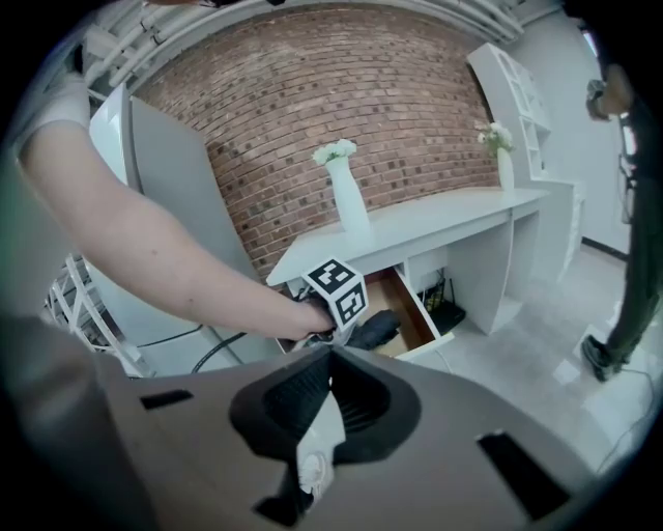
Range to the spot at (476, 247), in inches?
Somewhere near 24.7in.

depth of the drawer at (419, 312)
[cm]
The camera is 36.8cm from the drawer at (419, 312).

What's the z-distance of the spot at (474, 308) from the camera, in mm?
Close to 728mm.

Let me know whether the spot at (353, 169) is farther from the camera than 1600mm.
No.

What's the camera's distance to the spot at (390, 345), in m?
Approximately 0.410m.

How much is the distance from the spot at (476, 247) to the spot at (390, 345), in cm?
They're about 68.7cm apart.

